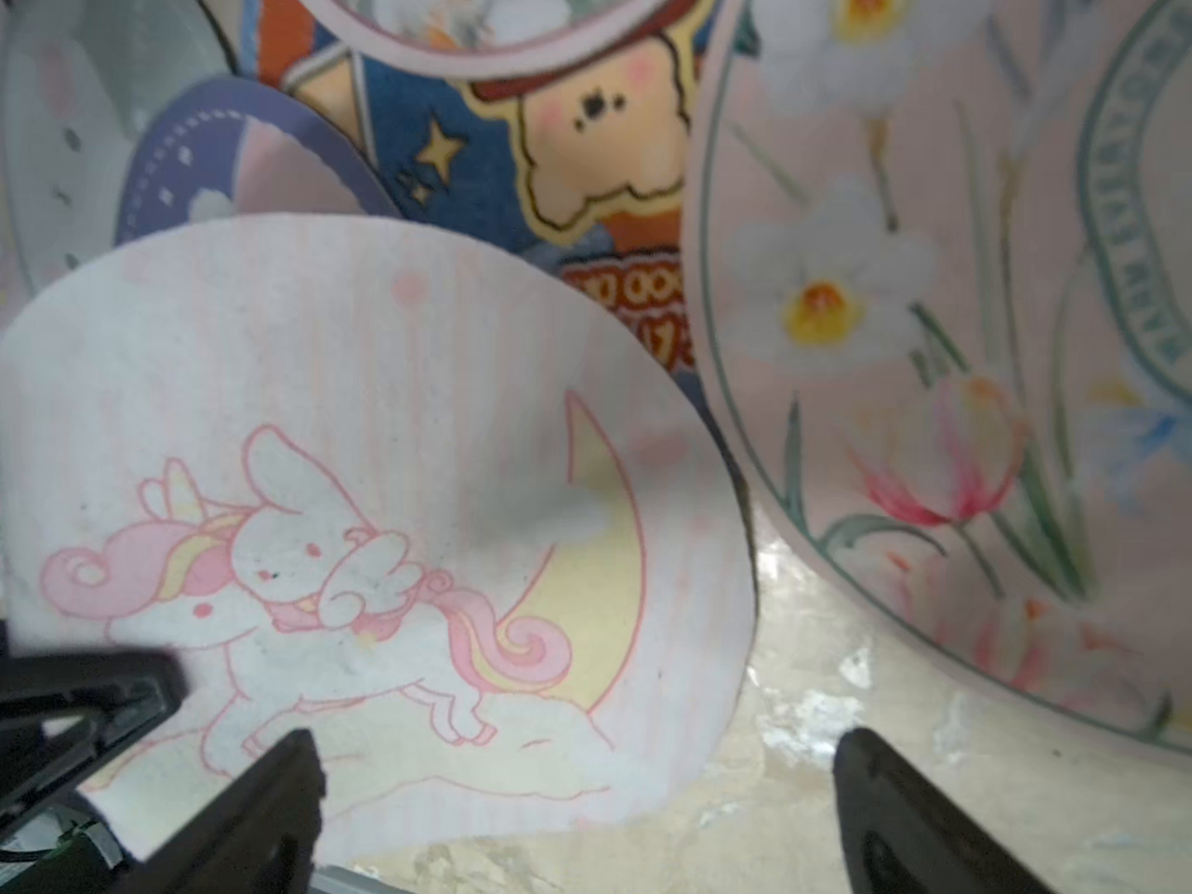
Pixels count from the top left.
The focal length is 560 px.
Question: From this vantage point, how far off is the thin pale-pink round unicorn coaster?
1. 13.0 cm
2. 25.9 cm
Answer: 1.

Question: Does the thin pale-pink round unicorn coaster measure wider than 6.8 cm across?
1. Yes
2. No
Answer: 1.

